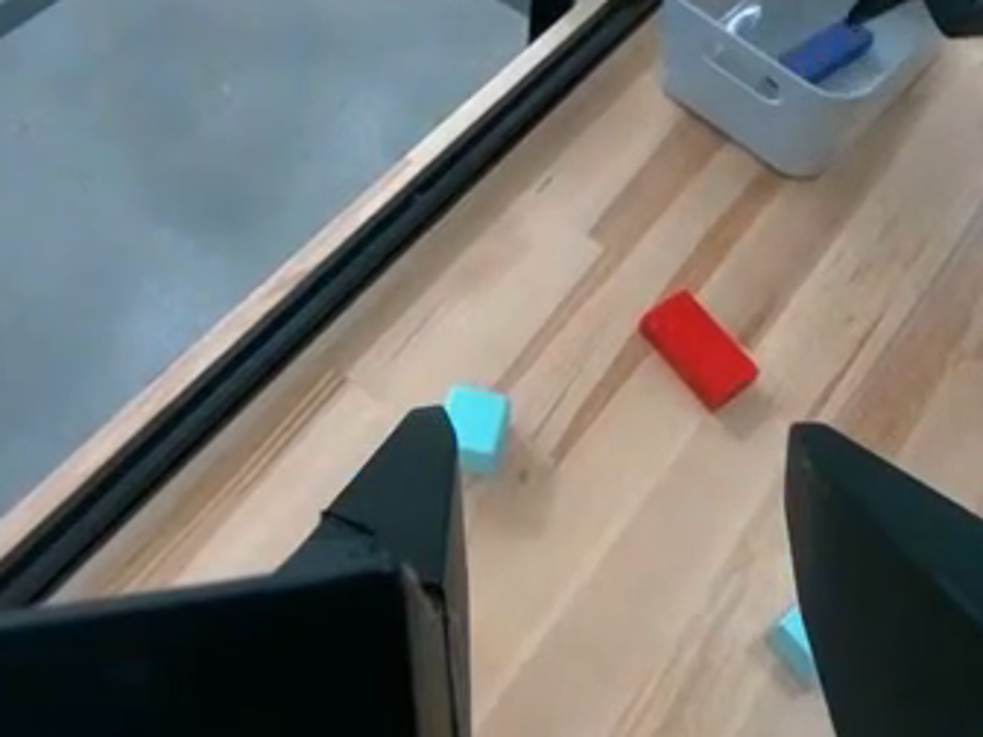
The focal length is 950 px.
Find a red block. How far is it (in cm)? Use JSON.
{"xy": [709, 358], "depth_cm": 48.2}
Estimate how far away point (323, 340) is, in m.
0.480
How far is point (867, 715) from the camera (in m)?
0.082
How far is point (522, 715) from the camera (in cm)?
39.9
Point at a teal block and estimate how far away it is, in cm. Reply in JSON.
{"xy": [475, 405], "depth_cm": 43.9}
